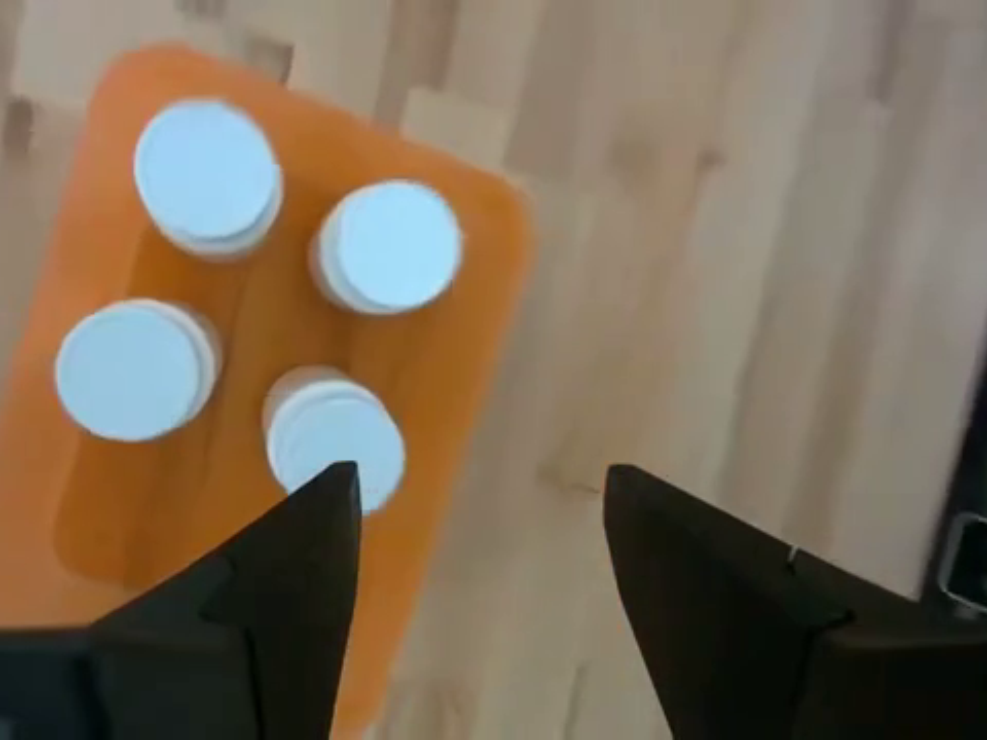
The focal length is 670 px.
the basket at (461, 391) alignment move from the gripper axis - 0.5 centimetres to the right, 4.6 centimetres down
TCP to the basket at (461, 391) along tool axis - 16.6 centimetres
